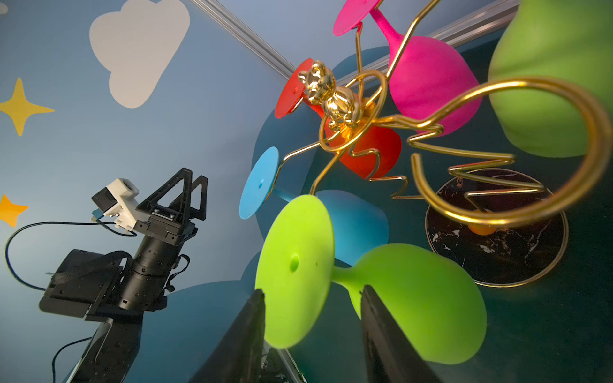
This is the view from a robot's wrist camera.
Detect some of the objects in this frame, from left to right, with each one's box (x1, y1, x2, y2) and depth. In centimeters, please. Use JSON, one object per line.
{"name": "green silicone wine glass", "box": [255, 195, 486, 364], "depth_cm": 15.0}
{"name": "pink silicone wine glass", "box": [333, 0, 481, 135], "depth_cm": 22.4}

